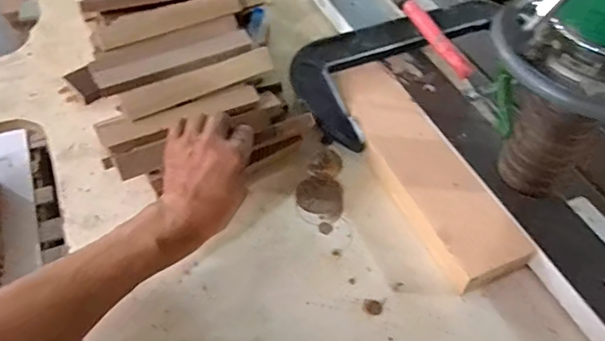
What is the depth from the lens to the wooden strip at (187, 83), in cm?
58.6
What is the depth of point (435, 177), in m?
0.56
